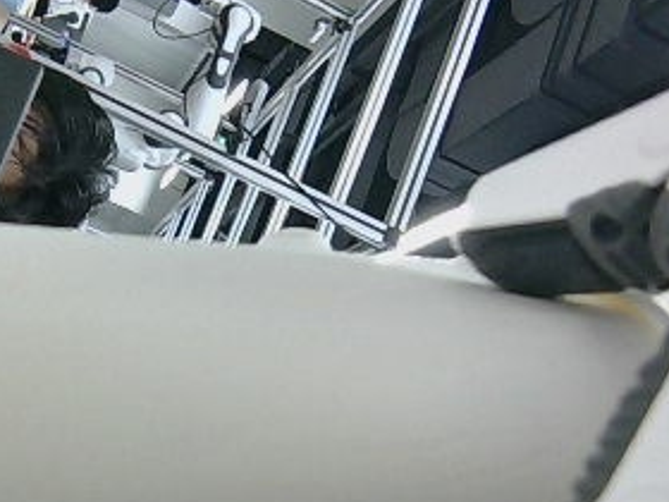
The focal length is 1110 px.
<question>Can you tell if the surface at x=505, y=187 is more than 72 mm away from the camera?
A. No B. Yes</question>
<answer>B.</answer>
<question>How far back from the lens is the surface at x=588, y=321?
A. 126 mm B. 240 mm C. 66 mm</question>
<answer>A.</answer>
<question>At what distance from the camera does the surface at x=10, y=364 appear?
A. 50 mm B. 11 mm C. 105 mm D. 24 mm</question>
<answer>C.</answer>
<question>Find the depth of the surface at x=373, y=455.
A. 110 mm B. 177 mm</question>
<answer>A.</answer>
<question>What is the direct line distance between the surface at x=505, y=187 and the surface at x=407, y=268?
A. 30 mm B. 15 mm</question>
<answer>B.</answer>
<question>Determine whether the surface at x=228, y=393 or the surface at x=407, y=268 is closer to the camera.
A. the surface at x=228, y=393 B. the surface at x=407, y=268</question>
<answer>A.</answer>
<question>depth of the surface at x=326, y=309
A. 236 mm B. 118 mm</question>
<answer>B.</answer>
